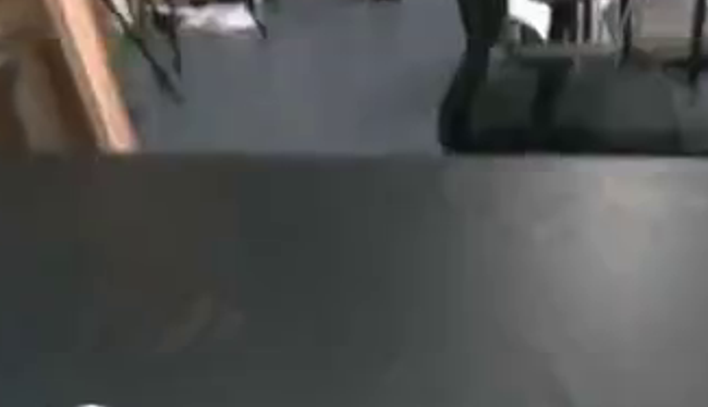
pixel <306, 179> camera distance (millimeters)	529
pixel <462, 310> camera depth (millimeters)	359
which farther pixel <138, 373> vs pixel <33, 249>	pixel <33, 249>
